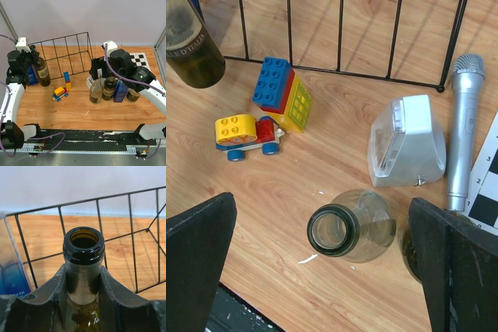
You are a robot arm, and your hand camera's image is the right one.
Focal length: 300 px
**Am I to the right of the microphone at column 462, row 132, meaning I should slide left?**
nope

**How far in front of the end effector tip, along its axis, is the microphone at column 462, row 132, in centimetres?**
Close to 22.6 centimetres.

